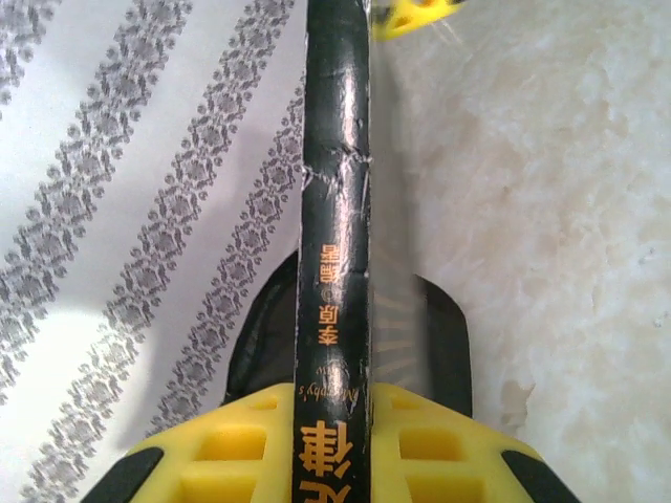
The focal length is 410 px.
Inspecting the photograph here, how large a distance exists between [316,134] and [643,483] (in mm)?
349

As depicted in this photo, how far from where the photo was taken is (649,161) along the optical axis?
35.1cm

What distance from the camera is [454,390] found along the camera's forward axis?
14.36 inches

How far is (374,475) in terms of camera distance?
6.5 cm

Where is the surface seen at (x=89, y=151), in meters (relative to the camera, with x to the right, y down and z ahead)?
(-0.322, -0.140, 0.551)

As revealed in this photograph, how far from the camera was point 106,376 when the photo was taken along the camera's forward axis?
60.3cm

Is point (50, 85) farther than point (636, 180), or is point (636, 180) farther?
point (50, 85)

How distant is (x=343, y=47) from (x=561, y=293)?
363 millimetres

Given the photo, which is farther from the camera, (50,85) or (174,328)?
(174,328)

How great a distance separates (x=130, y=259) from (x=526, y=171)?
21.07 inches

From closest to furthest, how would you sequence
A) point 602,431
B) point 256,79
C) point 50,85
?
point 602,431, point 50,85, point 256,79

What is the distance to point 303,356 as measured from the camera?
0.069m

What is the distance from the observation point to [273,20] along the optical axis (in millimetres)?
673

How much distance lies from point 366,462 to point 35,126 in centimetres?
61.5

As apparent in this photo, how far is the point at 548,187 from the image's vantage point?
1.351ft

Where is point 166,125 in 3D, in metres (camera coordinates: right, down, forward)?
(-0.238, -0.191, 0.602)

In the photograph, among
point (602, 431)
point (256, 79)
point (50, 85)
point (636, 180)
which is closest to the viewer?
point (602, 431)

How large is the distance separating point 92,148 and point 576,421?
2.059 ft

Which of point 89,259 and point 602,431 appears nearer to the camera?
point 602,431

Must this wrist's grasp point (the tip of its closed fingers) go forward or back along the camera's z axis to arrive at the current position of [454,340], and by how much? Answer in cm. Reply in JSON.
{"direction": "forward", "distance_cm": 28.6}

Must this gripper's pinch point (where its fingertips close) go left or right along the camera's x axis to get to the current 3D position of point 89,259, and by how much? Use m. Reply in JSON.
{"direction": "left", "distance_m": 0.334}

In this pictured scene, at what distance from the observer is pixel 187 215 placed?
2.095ft

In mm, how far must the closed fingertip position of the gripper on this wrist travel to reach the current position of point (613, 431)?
311

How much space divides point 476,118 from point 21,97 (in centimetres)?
56.5

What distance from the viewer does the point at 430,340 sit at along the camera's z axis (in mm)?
370

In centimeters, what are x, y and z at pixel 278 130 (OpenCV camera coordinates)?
(-8.6, -21.3, 70.6)

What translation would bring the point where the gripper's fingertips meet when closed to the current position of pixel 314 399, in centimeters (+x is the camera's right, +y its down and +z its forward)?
(-0.3, -1.0, -2.6)
